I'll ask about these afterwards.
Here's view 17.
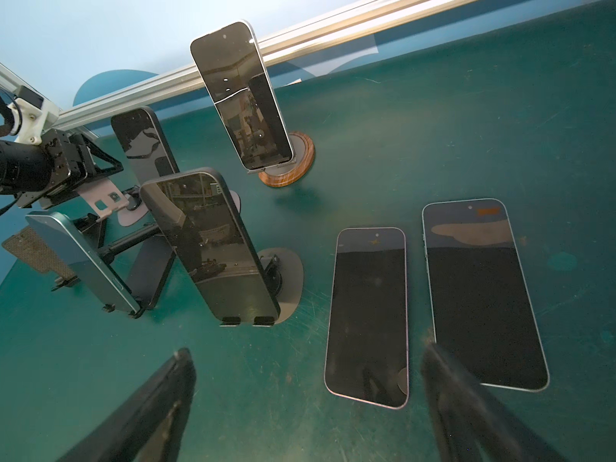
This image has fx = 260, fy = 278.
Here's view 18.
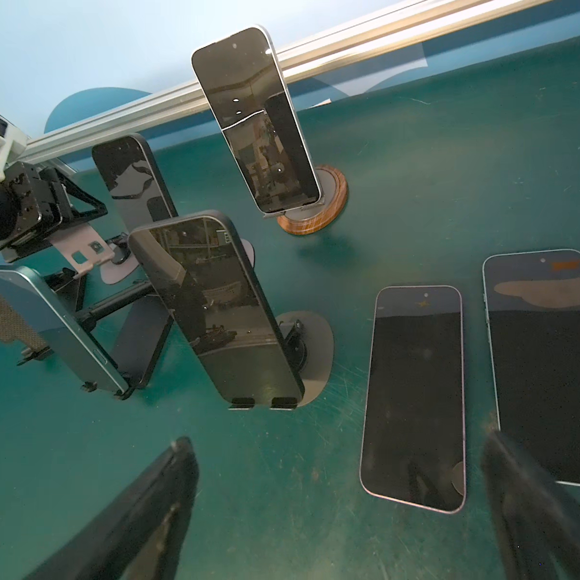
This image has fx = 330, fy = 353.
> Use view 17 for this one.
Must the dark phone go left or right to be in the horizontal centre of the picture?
right
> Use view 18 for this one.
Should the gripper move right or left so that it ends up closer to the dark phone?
left
